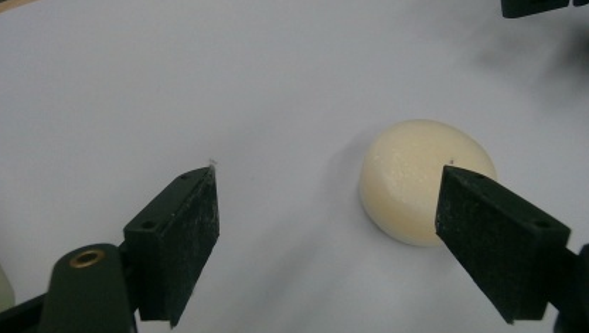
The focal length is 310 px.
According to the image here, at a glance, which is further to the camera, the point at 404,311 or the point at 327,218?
the point at 327,218

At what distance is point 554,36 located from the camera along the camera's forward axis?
0.268 meters

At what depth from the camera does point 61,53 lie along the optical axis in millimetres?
256

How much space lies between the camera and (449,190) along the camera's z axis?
9.2cm

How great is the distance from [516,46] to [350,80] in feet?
0.503

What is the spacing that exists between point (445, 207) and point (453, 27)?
0.817ft

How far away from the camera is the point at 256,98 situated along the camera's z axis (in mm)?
224

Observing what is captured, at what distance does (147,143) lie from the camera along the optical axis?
0.660 feet

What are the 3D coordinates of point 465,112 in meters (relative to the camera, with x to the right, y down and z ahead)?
(0.121, -0.038, 0.216)

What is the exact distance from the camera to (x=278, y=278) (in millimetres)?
153

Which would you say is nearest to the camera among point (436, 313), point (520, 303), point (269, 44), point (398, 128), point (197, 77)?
point (520, 303)

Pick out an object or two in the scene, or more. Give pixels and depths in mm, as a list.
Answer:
- bar [424, 180]: 144 mm

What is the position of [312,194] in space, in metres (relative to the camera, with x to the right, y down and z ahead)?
(0.010, 0.017, 0.179)

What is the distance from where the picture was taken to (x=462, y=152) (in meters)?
0.153

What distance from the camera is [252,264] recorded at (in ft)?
0.513

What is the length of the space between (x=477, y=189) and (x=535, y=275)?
0.080 feet

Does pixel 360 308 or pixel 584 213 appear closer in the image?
pixel 360 308

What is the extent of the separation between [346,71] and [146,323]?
0.208 meters
